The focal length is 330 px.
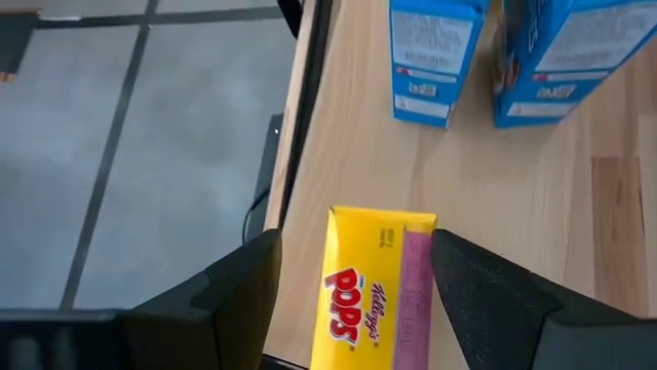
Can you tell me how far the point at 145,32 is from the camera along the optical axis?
171.8 cm

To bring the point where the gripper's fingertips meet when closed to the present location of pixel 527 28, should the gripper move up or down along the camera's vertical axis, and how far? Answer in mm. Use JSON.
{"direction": "up", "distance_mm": 104}

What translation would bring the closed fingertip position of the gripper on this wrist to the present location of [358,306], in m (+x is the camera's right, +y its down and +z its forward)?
(0.000, 0.022, 0.006)

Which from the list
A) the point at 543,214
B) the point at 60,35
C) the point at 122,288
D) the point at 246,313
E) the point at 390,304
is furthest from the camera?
the point at 60,35

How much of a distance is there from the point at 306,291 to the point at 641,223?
348mm

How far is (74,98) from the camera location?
1718 millimetres

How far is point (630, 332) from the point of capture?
0.044 meters

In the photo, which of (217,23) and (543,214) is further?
(217,23)

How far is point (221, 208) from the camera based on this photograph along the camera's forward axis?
139.1 cm

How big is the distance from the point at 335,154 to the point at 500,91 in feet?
0.417

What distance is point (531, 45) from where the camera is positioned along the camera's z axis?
0.170 meters

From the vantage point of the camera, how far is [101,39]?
5.827ft

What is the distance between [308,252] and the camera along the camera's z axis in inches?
10.07

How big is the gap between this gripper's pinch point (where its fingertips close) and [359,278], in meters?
0.015

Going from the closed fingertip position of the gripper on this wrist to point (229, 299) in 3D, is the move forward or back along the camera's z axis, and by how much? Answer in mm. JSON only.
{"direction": "back", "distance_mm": 46}

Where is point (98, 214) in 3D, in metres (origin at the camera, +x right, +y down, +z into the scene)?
(-1.074, 0.123, 1.520)

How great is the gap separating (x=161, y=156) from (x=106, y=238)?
0.441 metres

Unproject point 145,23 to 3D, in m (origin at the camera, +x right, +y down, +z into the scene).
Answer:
(-0.978, -0.866, 1.736)

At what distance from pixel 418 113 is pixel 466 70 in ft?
0.202

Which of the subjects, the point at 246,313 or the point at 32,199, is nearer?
the point at 246,313

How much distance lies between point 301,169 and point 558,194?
0.189 meters

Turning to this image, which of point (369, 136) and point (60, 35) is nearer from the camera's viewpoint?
point (369, 136)

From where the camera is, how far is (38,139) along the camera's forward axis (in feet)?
5.598

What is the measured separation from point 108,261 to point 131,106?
744 millimetres

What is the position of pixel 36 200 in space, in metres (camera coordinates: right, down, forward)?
(-1.447, 0.066, 1.617)

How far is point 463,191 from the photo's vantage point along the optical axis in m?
0.240

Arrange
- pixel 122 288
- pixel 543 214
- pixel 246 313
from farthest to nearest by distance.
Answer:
1. pixel 122 288
2. pixel 543 214
3. pixel 246 313
